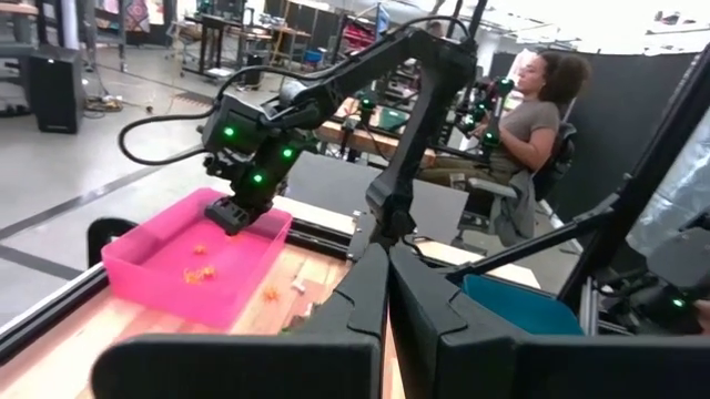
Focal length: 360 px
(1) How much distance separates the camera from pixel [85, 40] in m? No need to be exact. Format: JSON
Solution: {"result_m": 3.9}
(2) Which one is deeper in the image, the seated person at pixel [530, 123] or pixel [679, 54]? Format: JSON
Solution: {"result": "pixel [679, 54]"}
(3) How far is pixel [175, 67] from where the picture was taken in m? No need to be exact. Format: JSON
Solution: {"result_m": 5.7}
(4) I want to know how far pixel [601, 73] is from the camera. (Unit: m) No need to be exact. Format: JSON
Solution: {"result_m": 3.4}
